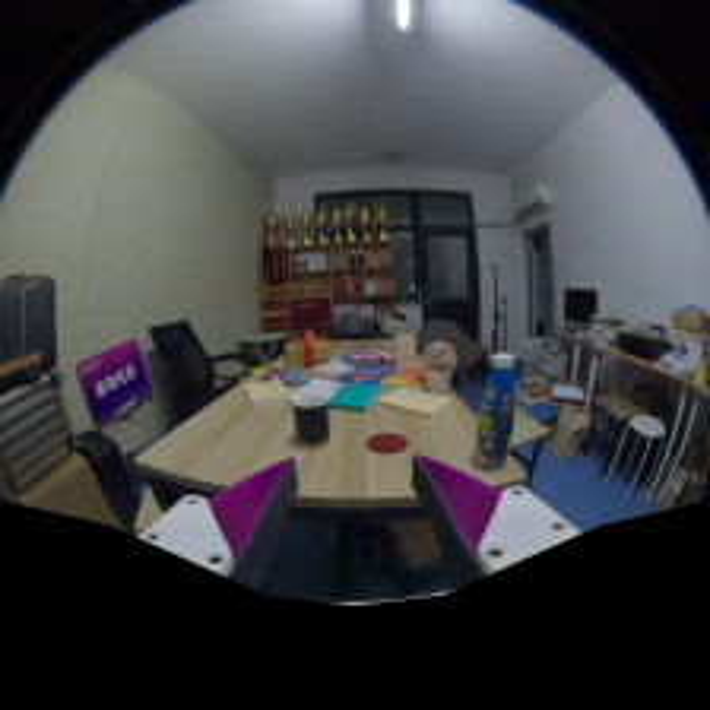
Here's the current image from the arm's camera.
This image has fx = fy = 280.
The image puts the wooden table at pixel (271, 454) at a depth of 0.5 meters.
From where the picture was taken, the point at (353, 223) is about 3.5 meters away.
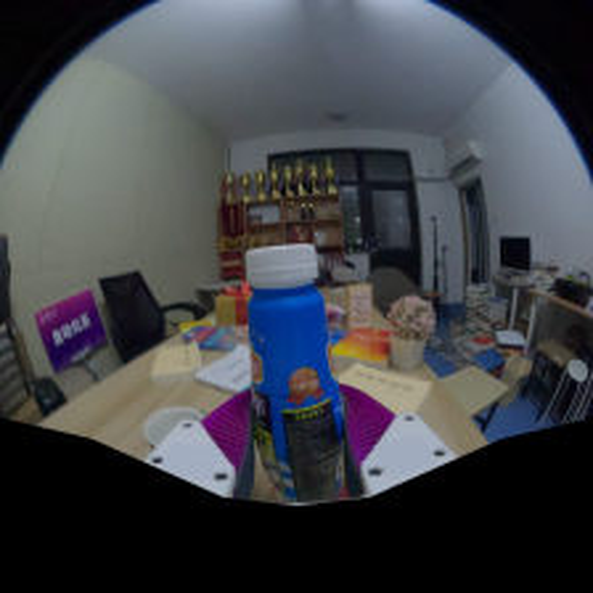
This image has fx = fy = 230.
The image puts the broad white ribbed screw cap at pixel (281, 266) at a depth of 0.1 meters.
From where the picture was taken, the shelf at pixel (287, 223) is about 3.3 meters away.
